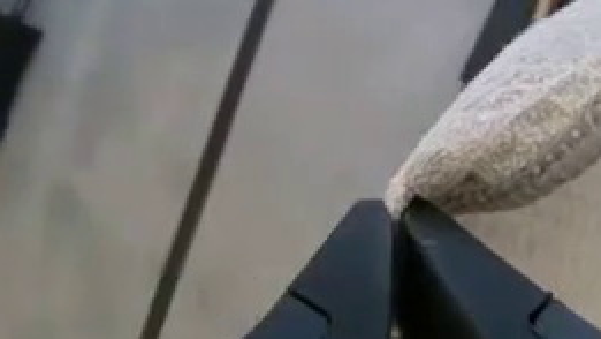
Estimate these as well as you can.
farther object (the spot at column 58, row 95 | the spot at column 160, row 144)	the spot at column 58, row 95
the spot at column 58, row 95 → the spot at column 362, row 104 length	131 centimetres
Distance (the spot at column 120, row 227, the spot at column 10, row 58)	93 centimetres
Euclidean the spot at column 8, row 171–the spot at column 160, row 144	84 centimetres
sensor-to-spot at column 362, row 104 distance	166 centimetres
the spot at column 8, row 171 depth	267 centimetres
more distant: the spot at column 10, row 58 or the spot at column 120, row 227	the spot at column 10, row 58
sensor-to-spot at column 35, row 328 distance	236 centimetres
